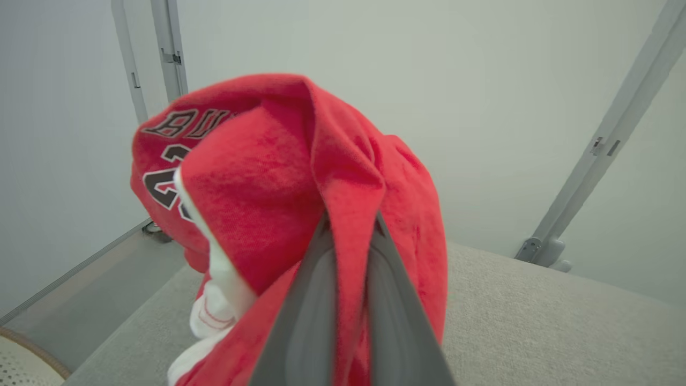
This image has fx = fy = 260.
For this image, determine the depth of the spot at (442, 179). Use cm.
about 63.0 cm
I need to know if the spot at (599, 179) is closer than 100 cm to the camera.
yes
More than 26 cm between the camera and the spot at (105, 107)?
yes
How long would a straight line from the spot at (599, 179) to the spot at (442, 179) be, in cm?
about 32.0 cm
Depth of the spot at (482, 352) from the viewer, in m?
about 0.244 m
